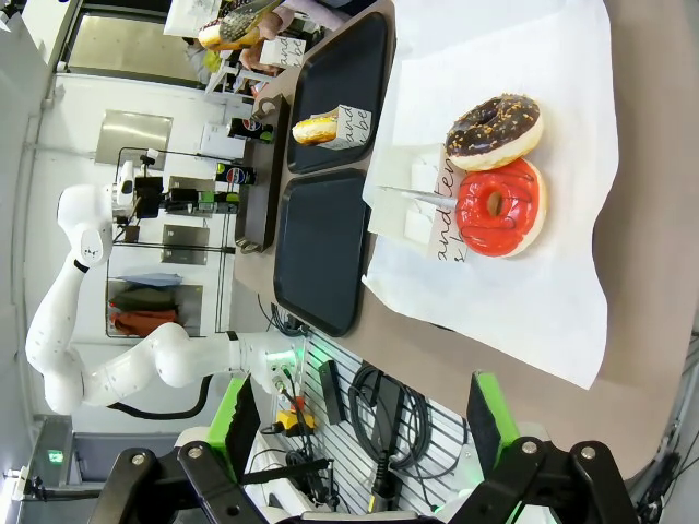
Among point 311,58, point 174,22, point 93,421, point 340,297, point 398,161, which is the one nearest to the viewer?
point 398,161

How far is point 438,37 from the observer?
0.420 m

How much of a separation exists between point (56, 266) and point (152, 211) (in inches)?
133.24

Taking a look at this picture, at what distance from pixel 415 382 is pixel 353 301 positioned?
0.549ft

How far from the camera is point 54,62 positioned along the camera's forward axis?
8.113 ft

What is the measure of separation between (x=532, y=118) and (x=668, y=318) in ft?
0.623

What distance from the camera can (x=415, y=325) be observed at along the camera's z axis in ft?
1.560

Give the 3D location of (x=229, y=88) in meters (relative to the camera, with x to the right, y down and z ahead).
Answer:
(-1.081, -1.624, 3.189)

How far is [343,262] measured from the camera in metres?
0.625

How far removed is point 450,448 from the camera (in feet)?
1.942

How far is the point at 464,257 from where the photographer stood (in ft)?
1.285

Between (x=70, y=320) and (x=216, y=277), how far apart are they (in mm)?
3406

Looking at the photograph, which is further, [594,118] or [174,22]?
[174,22]

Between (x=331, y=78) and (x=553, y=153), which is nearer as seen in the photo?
(x=553, y=153)

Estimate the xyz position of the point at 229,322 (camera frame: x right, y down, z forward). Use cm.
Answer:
(-132.3, 58.1, 419.0)

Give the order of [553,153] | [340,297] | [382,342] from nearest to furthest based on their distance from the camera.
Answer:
[553,153] → [382,342] → [340,297]

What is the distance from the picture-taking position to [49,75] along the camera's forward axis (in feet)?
8.262

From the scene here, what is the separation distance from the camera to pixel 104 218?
0.699 m

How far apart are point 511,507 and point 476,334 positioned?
30.3 centimetres

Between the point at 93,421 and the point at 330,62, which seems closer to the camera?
the point at 330,62

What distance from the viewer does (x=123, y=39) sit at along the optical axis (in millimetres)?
2905

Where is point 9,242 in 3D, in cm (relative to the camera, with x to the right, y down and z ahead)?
(-294.2, -23.2, 249.1)

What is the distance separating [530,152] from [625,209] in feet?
0.333
